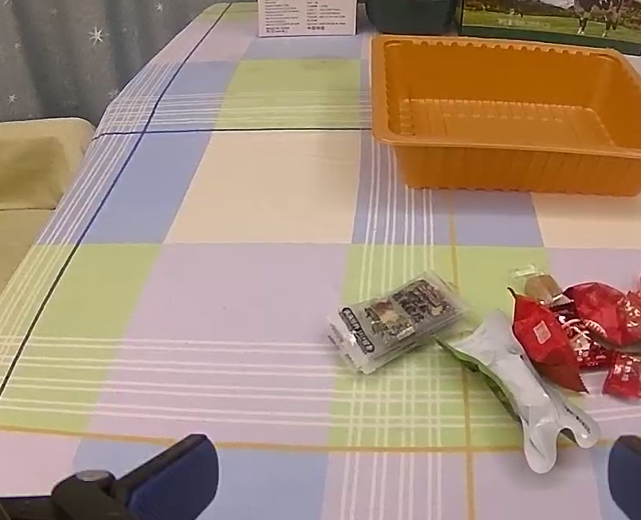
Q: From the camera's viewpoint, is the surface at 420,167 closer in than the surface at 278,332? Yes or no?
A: No
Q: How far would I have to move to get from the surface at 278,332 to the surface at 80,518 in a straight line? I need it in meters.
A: 0.306
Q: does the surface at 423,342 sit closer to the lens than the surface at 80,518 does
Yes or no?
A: No
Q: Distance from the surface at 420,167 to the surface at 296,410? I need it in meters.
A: 0.232
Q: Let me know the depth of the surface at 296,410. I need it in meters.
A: 0.339
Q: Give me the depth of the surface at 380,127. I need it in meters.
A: 0.454
